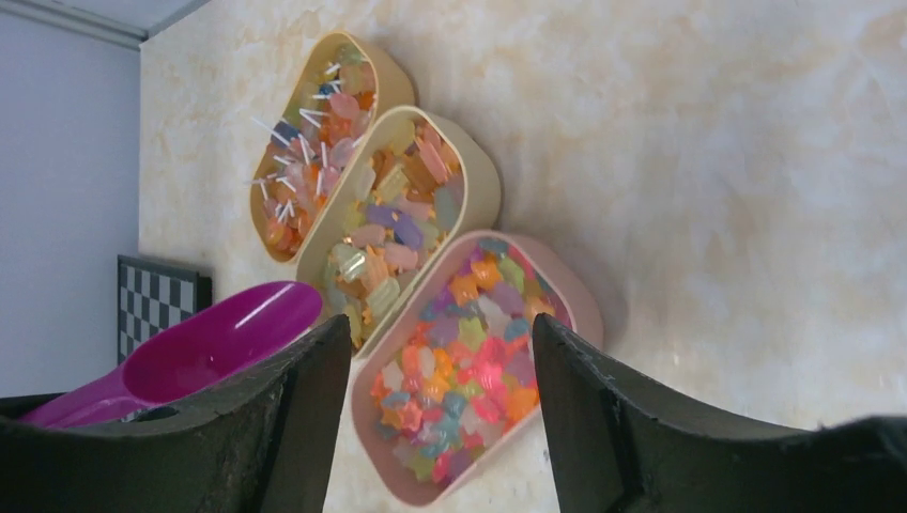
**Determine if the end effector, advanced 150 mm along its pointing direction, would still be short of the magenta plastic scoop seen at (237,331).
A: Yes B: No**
B

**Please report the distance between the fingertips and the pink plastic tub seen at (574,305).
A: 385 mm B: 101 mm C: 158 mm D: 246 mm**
B

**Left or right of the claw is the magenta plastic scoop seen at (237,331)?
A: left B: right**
A

